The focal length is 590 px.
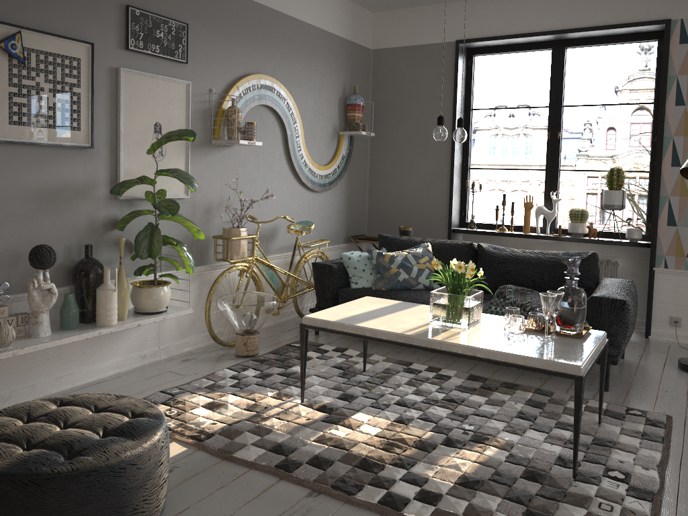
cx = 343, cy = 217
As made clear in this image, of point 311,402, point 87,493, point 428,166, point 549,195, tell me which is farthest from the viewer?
point 428,166

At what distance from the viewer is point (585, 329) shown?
3108 mm

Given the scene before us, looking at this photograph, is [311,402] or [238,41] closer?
[311,402]

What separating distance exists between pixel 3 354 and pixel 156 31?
84.4 inches

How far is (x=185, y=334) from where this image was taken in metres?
4.24

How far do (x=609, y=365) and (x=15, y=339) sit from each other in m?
3.37

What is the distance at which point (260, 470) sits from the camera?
8.34ft

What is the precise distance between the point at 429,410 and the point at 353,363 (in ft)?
2.91

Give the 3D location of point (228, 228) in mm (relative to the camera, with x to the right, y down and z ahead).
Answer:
(-829, 77, 4275)

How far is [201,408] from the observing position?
125 inches

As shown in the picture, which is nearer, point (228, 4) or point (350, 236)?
point (228, 4)

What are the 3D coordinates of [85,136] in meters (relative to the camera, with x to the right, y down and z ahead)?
(-1.50, -0.47, 3.44)

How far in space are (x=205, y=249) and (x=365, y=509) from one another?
2510 millimetres

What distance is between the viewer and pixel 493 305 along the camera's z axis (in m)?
4.05

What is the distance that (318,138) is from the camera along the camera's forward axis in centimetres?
551

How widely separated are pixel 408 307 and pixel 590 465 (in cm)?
128

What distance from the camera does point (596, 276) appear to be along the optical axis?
4.30 m

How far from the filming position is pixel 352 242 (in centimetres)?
615

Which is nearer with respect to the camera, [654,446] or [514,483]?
[514,483]

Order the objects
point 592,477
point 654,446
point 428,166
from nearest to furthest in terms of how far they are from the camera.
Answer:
point 592,477 → point 654,446 → point 428,166

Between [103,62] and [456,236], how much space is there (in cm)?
371

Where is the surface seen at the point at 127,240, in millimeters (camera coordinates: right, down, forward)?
(-1370, 149, 3759)

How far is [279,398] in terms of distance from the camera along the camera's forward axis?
3.34 m
